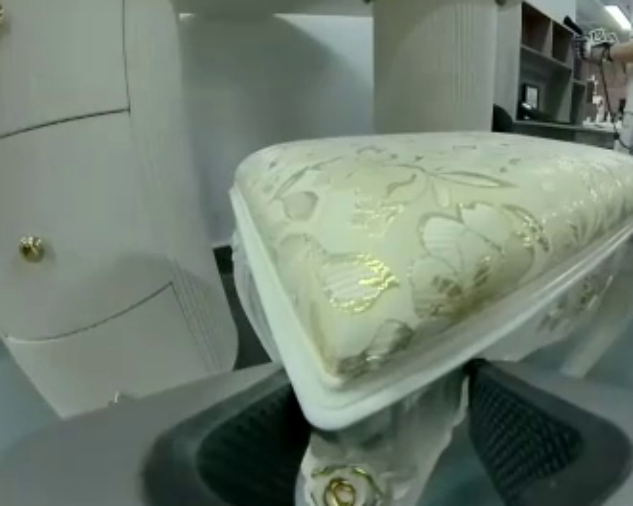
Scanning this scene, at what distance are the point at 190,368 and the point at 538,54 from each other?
1628mm

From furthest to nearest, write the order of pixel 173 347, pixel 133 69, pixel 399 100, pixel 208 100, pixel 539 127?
pixel 539 127 → pixel 208 100 → pixel 399 100 → pixel 173 347 → pixel 133 69

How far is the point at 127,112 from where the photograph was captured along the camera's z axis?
0.277 metres

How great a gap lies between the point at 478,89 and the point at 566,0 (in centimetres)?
169.8

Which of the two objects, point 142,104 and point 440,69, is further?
point 440,69

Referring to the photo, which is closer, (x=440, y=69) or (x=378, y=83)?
(x=440, y=69)

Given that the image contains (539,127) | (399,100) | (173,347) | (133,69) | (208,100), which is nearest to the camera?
(133,69)

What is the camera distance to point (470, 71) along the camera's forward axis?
0.428 metres

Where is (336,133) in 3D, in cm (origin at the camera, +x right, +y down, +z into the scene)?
(5.4, -37.3, 85.4)

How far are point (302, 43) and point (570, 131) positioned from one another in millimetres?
989

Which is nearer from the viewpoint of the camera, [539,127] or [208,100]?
[208,100]

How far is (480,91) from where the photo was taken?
450 millimetres

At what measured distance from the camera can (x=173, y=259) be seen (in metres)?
0.381

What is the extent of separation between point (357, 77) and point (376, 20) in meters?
0.324

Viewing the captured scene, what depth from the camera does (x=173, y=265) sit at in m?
0.382

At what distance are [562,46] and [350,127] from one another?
4.521ft

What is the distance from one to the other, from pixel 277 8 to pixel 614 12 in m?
5.112

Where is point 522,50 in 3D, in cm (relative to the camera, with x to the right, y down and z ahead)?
(84.7, -87.0, 84.9)

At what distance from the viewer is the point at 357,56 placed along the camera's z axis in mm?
770

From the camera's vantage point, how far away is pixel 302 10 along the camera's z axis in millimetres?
610

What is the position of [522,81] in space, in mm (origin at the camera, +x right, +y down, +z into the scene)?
(987, -849, 1035)

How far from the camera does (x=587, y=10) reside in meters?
2.147

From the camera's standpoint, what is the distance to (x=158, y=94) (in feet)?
1.028
